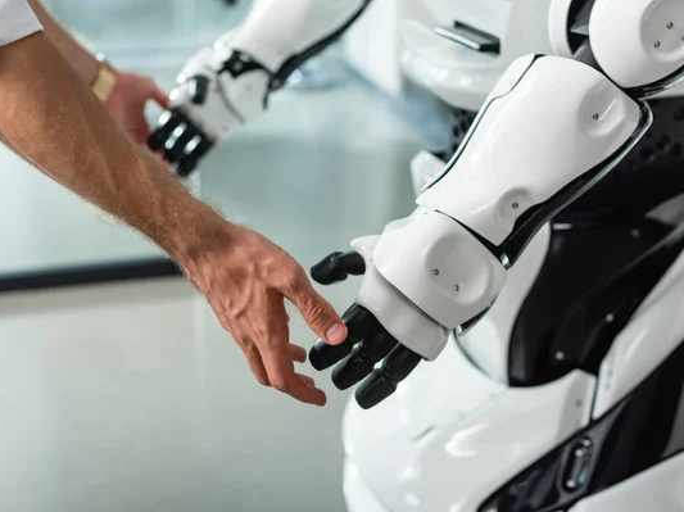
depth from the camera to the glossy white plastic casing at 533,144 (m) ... 1.35
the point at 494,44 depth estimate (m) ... 1.62
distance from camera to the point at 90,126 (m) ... 1.40
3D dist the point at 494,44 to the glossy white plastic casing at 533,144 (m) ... 0.29
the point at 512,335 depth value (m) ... 1.61
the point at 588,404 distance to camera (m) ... 1.59
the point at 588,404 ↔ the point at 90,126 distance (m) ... 0.63
